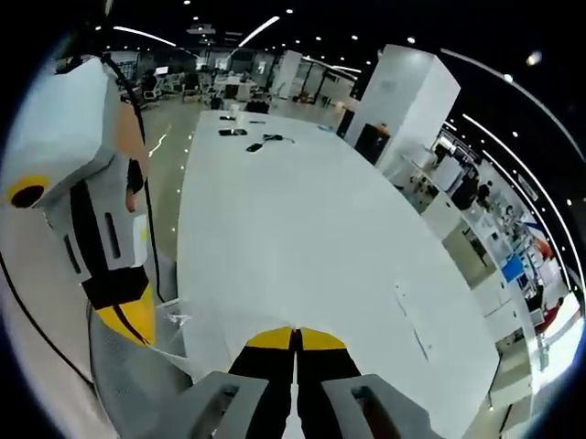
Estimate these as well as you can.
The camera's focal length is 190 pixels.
farther one between the spot at (365, 366) and the spot at (320, 127): the spot at (320, 127)
the spot at (356, 334) depth (from camera): 40 centimetres
greater camera distance (the spot at (293, 81), the spot at (431, 371)): the spot at (293, 81)
